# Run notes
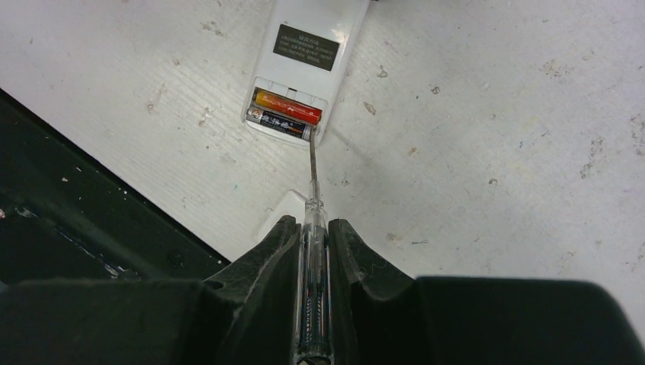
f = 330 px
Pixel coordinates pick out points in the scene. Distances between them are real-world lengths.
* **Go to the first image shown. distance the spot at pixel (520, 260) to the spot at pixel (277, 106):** 8.4in.
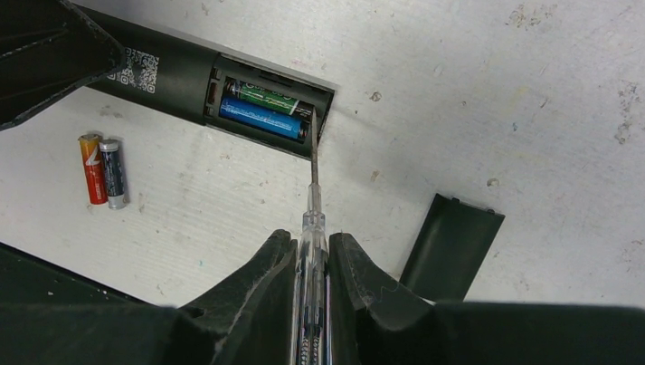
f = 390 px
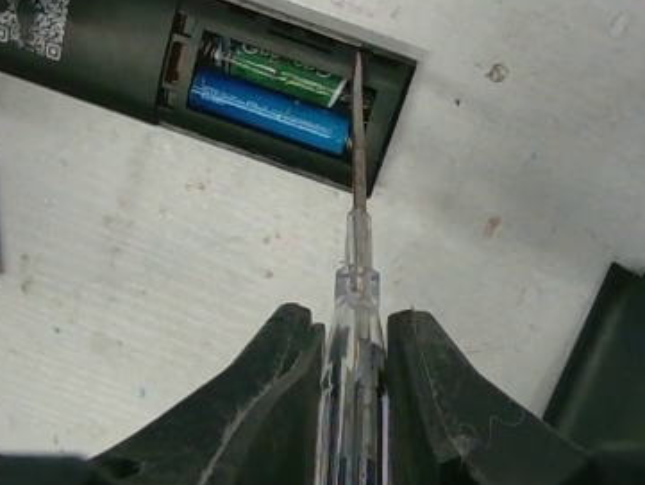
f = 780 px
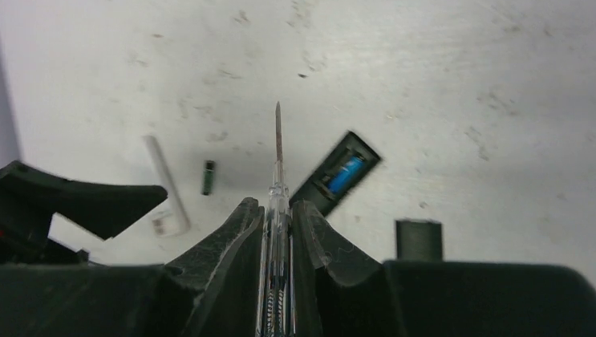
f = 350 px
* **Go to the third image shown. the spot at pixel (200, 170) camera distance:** 8.9in.
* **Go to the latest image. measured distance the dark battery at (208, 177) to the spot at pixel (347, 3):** 9.5in.
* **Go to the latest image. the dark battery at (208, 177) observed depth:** 16.1in.
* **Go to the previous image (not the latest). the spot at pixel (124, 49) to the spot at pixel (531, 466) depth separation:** 5.1in.
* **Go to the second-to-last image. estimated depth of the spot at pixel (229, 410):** 3.5in.
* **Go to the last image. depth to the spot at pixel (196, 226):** 17.6in.
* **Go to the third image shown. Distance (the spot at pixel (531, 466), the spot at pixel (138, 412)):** 8.5in.
